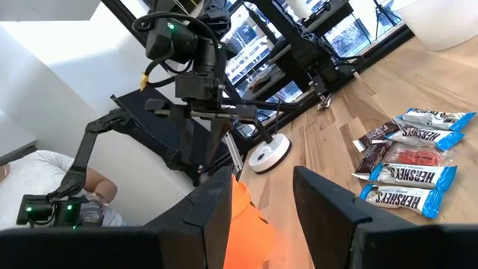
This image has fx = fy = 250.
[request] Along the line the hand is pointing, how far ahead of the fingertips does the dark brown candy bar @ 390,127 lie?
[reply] The dark brown candy bar @ 390,127: 0.272 m.
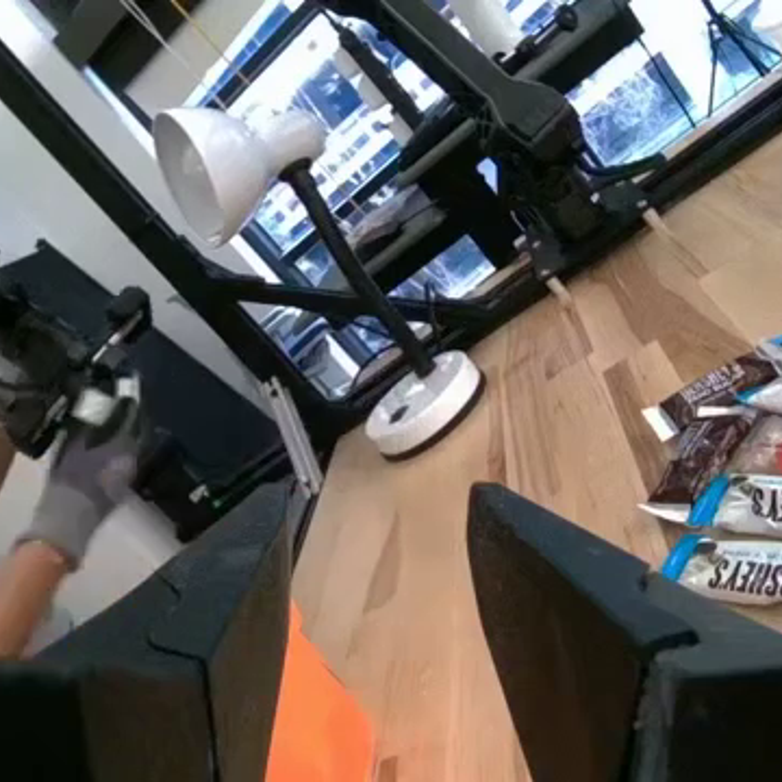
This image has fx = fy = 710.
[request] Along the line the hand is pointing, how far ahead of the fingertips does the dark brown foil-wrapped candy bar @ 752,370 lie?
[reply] The dark brown foil-wrapped candy bar @ 752,370: 0.265 m.
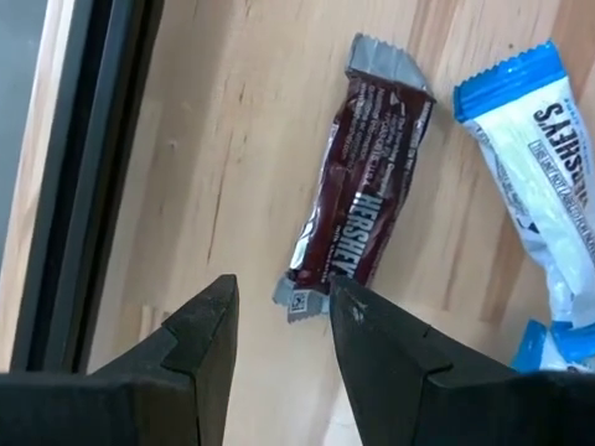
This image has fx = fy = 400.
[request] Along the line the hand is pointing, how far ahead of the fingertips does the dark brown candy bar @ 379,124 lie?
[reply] The dark brown candy bar @ 379,124: 0.027 m.
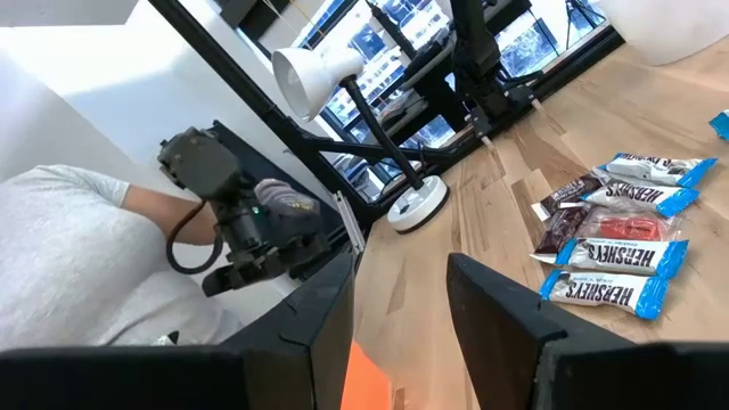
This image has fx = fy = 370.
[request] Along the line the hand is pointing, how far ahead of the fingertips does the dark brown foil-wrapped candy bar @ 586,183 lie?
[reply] The dark brown foil-wrapped candy bar @ 586,183: 0.269 m.
